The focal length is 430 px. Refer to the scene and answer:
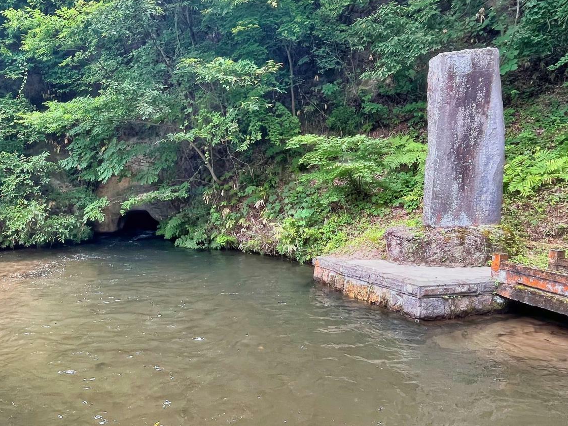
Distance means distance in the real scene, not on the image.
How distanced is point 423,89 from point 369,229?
5.28 meters

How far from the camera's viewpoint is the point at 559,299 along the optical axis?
600cm

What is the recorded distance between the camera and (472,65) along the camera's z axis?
8369mm

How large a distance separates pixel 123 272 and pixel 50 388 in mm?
5839

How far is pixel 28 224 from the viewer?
12610 mm

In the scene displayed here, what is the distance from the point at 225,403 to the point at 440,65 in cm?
712

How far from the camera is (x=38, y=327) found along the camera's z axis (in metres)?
5.91

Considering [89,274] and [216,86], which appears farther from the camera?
[216,86]

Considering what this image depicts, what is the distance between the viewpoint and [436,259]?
8.07m

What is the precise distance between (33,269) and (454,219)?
31.7ft

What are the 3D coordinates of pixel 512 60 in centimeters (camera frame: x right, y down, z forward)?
(511, -348, 1132)

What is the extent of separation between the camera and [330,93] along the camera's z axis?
14.2 meters

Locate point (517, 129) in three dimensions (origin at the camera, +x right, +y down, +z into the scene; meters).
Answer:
(5.31, -1.91, 11.41)

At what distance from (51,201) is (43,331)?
30.1 ft

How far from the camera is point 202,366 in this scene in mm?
4927

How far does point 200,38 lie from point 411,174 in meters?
8.17

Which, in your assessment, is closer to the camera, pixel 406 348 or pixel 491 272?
pixel 406 348

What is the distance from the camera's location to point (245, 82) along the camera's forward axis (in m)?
11.8

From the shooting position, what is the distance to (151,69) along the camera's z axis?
13.0m

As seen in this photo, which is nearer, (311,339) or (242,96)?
(311,339)

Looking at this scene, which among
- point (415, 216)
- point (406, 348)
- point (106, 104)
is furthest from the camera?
point (106, 104)

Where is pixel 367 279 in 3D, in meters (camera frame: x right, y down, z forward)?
(1.32, 1.13, 7.46)

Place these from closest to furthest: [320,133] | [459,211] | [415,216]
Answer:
[459,211], [415,216], [320,133]
